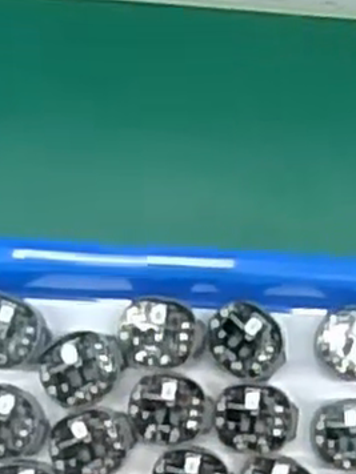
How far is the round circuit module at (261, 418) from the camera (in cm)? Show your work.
Endpoints: (214, 417), (298, 417)
True size ≈ 2.9 cm
Size in pixels = 298 − 214 = 84 px
Focal length ≈ 930 px
Depth = focal length × true size ÷ size in pixels = 930 × 2.9 ÷ 84 = 32.1 cm
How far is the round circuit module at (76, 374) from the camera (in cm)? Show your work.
Endpoints: (39, 367), (123, 367)
True size ≈ 2.9 cm
Size in pixels = 123 − 39 = 84 px
Depth = focal length × true size ÷ size in pixels = 930 × 2.9 ÷ 84 = 32.1 cm
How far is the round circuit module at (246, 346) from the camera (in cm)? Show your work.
Endpoints: (246, 302), (246, 379)
True size ≈ 2.7 cm
Size in pixels = 379 − 302 = 77 px
Depth = focal length × true size ÷ size in pixels = 930 × 2.7 ÷ 77 = 32.6 cm
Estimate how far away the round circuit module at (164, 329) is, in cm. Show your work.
Endpoints: (116, 333), (202, 333)
True size ≈ 3.0 cm
Size in pixels = 202 − 116 = 86 px
Depth = focal length × true size ÷ size in pixels = 930 × 3.0 ÷ 86 = 32.4 cm
